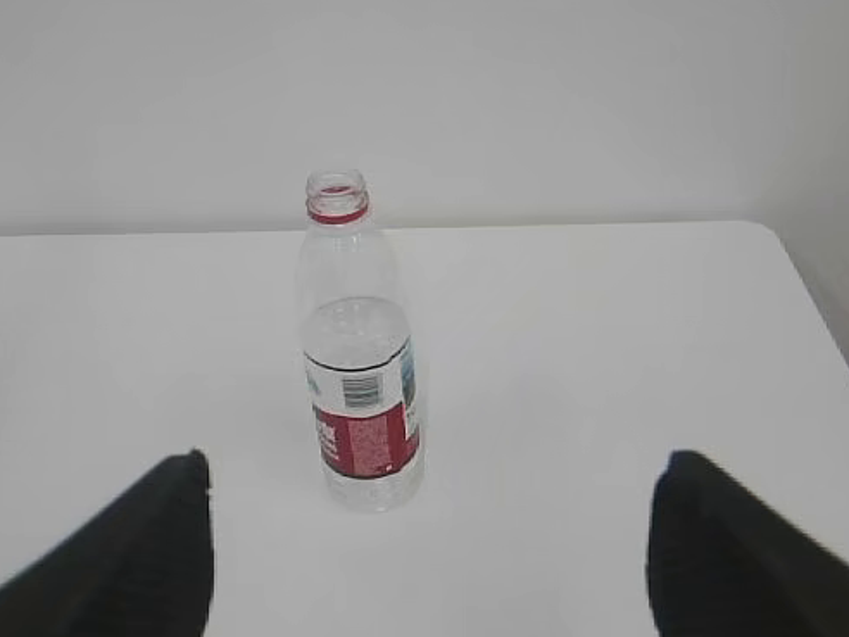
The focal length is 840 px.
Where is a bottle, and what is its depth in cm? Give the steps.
Position in the image: (354, 330)
Edges: (302, 348), (409, 332)
Size in pixels = √((409 - 302)² + (348 - 332)²) = 108 px
Physical size ≈ 5.9 cm
Depth = focal length × physical size / size in pixels = 840 × 5.9 / 108 = 45.9 cm
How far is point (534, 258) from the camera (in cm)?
73.3
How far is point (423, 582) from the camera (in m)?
0.487
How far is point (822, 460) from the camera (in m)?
0.549
